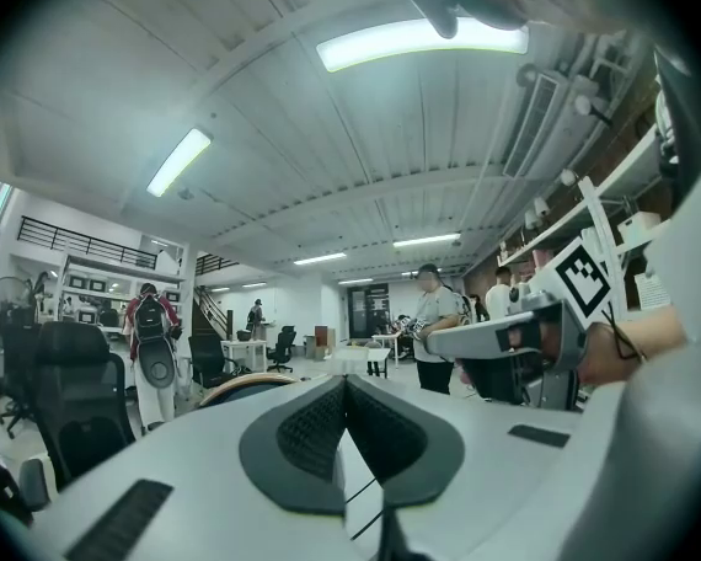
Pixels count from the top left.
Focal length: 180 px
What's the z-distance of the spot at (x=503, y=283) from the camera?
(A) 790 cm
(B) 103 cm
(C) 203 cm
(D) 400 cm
C

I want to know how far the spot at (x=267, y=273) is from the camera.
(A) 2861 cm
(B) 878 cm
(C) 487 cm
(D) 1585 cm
C

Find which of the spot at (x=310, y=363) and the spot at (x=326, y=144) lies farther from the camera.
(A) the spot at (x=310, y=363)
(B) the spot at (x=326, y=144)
A

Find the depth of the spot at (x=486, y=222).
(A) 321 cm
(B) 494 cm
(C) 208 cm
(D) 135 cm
A

